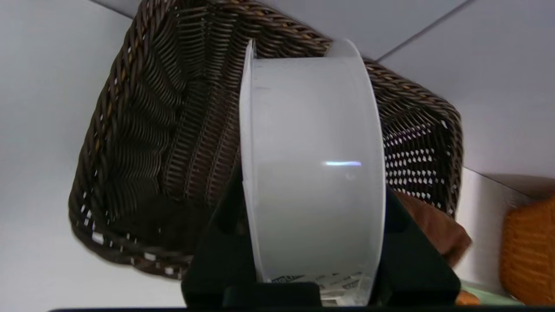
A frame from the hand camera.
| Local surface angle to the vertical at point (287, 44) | 8 degrees |
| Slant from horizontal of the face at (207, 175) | 2 degrees |
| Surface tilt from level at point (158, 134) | 66 degrees |
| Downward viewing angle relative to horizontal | 68 degrees |
